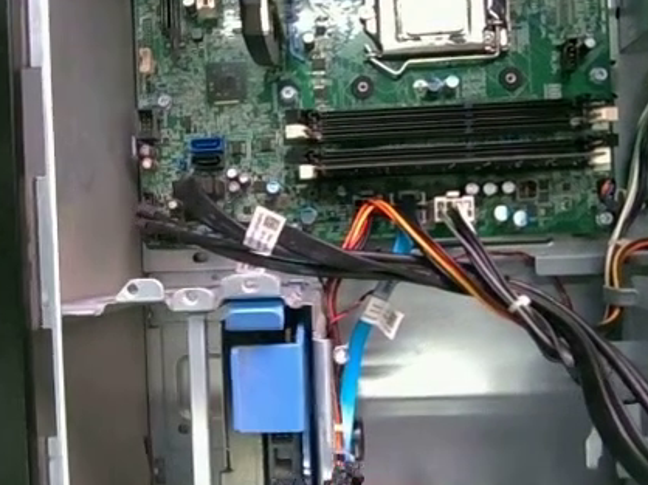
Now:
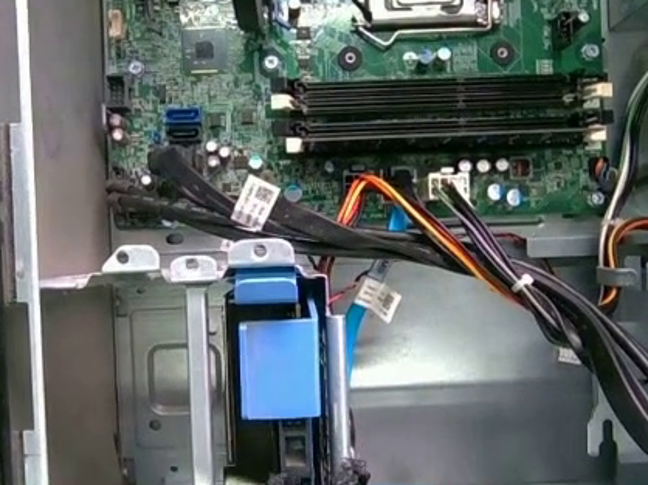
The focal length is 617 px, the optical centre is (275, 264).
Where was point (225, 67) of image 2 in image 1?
[245, 98]
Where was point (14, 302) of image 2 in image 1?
[40, 328]
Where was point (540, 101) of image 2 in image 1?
[547, 125]
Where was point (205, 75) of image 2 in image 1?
[227, 105]
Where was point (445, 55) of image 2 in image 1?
[454, 82]
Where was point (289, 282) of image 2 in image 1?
[274, 313]
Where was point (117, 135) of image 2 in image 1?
[146, 164]
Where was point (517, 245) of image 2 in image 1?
[526, 263]
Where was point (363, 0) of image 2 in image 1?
[375, 32]
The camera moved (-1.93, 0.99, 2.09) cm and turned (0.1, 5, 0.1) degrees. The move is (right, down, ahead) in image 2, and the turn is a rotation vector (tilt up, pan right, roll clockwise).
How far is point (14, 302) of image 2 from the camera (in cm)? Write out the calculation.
Match in image 1: (40, 328)
Lens distortion: small
Corrected for the turn = (40, 328) rotated by (-0.1, -5, -0.1) degrees = (-24, 332)
Disparity in x = -24 - 14 = -38 px
Pixels from centre = -24 - 275 = -299 px
Depth = (focal length × move right - pixels from centre × move ahead) / disparity = (617 × (-1.93) - (-299) × 2.09) / (-38) = (-1190.81 - (-624.91)) / (-38) = -565.9 / (-38) = 14.9 cm
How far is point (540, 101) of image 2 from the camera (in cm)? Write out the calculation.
Match in image 1: (547, 125)
Lens distortion: small
Corrected for the turn = (547, 125) rotated by (-0.1, -5, -0.1) degrees = (485, 130)
Disparity in x = 485 - 540 = -55 px
Pixels from centre = 485 - 275 = 210 px
Depth = (focal length × move right - pixels from centre × move ahead) / disparity = (617 × (-1.93) - 210 × 2.09) / (-55) = (-1190.81 - 438.9) / (-55) = -1629.71 / (-55) = 29.6 cm
